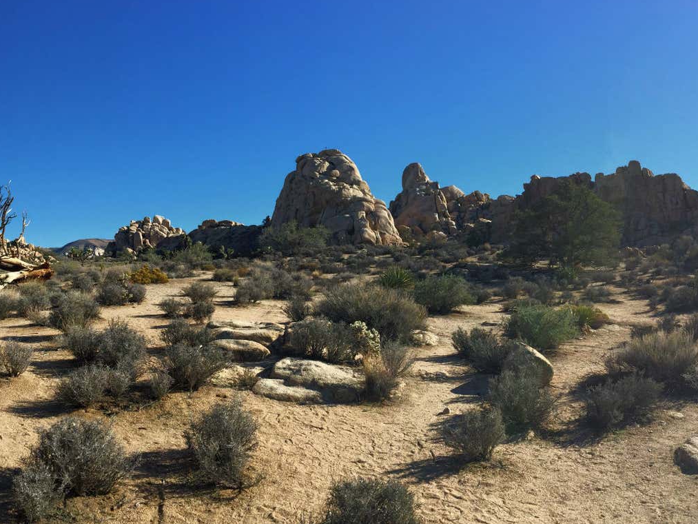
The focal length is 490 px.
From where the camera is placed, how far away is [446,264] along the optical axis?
34325 mm

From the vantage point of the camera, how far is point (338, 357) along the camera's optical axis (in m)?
9.35

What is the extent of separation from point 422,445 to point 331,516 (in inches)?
101

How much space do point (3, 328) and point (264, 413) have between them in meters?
6.89

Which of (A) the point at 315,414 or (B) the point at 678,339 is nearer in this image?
(A) the point at 315,414

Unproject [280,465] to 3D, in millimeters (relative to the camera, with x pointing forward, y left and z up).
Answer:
(5668, 778, -2329)

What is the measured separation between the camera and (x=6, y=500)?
4.42m

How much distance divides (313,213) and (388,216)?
9.11 m

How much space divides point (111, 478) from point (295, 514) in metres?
1.78

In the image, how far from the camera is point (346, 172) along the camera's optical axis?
61.8 m

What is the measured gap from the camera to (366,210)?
183 feet

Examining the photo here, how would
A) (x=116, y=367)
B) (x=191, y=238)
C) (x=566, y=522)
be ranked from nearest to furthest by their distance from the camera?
(x=566, y=522)
(x=116, y=367)
(x=191, y=238)

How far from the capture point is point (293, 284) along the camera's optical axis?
18200 millimetres

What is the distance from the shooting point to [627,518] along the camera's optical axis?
4.96 metres

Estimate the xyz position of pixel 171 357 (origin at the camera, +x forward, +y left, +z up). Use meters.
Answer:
(7.42, 2.65, -1.43)

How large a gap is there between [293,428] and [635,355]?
6.38 meters

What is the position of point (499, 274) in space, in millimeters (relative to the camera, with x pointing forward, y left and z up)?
(28223, -8729, -734)

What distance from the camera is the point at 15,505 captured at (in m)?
4.33

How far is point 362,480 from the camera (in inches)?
185

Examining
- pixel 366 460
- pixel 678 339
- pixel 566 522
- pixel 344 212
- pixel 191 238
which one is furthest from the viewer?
pixel 191 238

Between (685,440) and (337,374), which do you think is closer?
(685,440)

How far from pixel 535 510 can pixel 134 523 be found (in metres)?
3.91

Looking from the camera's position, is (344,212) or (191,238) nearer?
(344,212)
